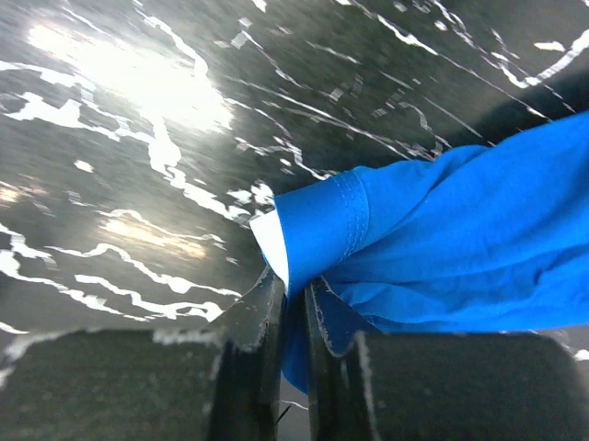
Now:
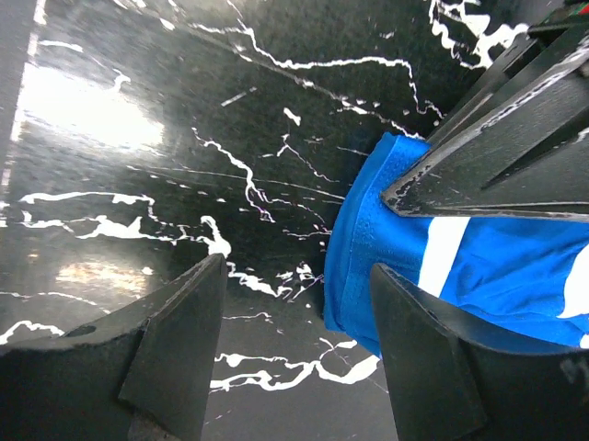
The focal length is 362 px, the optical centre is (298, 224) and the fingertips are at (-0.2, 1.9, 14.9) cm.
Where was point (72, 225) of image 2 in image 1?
[0, 100]
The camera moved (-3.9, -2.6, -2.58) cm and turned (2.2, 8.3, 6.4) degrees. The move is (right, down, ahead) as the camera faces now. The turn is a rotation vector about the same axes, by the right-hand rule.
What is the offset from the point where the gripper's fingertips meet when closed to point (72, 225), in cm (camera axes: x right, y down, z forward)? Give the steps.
Same point in image 1: (0, 100)
Lens distortion: small
With the camera's turn undone = (0, 100) rotated by (-2.2, -8.3, -6.4) degrees = (-110, 140)
Shift in x = -110 - 72 = -182 px
Pixels from centre = -110 - 298 = -408 px
Depth = (focal length * move right - pixels from centre * move ahead) / shift = (362 * (-3.9) - (-408) * (-2.58)) / (-182) = (-1411.8 - 1052.64) / (-182) = -2464.44 / (-182) = 13.5 cm
Right of the camera = (x - centre x) * depth / focal length = (72 - 298) * 13.5 / 362 = -8.4 cm
Down from the camera = (y - centre y) * depth / focal length = (225 - 224) * 13.5 / 362 = 0.0 cm
From the fingertips = (right, down, depth) - fingertips = (-8.4, 0.0, 13.5) - (-0.2, 1.9, 14.9) = (-8.2, -1.9, -1.4) cm
Would closing now pinch that exact spot? no
